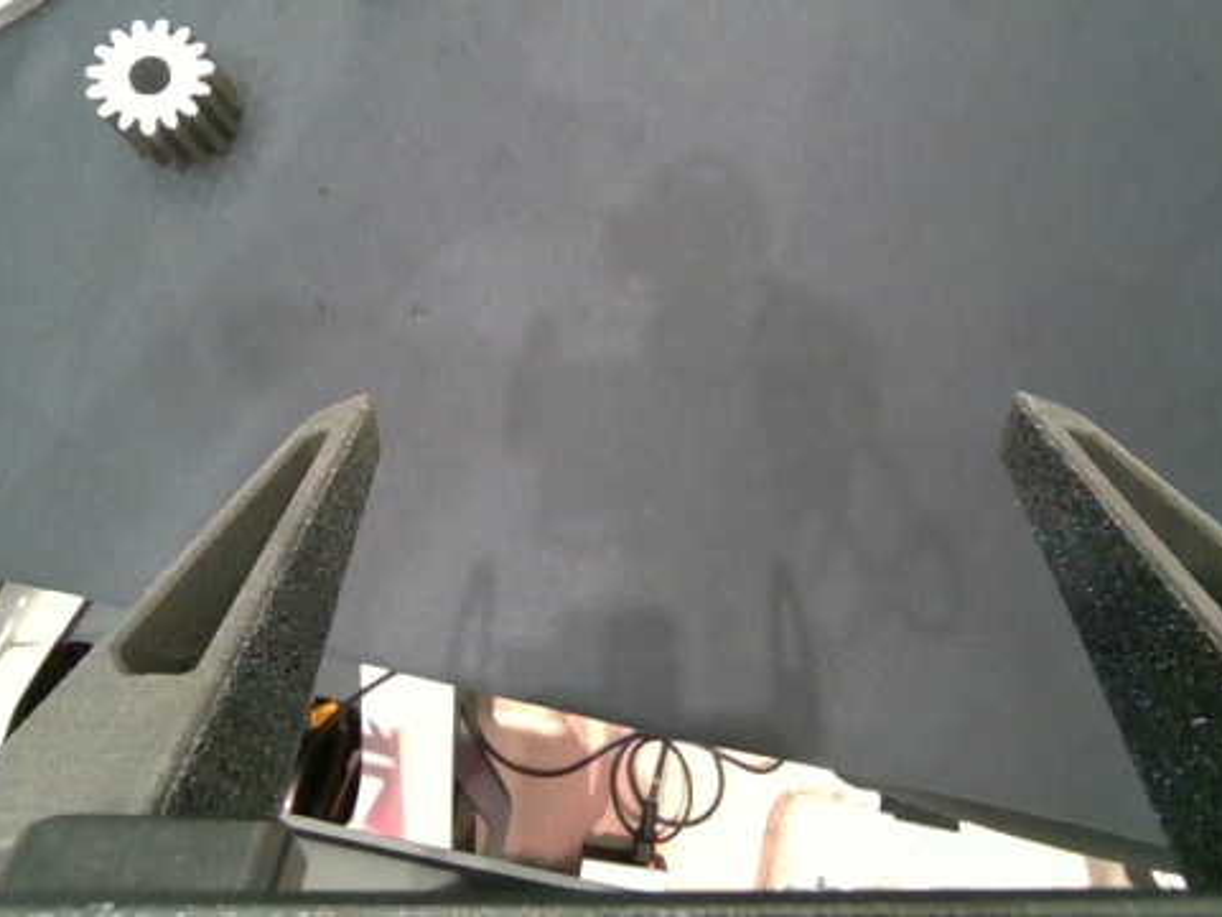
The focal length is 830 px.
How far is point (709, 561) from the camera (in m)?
0.287
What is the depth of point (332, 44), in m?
0.308
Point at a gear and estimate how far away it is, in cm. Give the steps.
Position in the image: (159, 87)
Edge pixels: (125, 139), (205, 53)
Apparent size = √((205 - 125)² + (139 - 53)²) = 117 px
Actual size ≈ 4.0 cm
Depth = focal length × actual size / apparent size = 830 × 4.0 / 117 = 28.4 cm
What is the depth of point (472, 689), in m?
0.279
